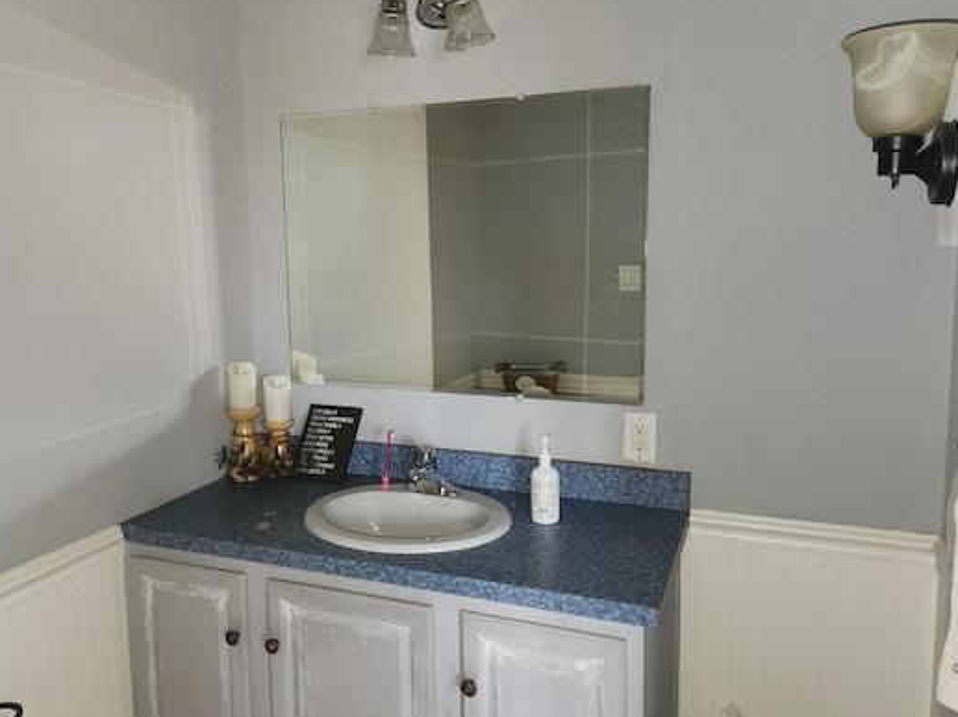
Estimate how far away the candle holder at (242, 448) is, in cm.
212.5
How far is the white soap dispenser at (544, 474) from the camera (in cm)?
176.7
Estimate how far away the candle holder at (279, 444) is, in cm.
215.0
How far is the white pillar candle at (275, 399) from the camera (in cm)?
213.9
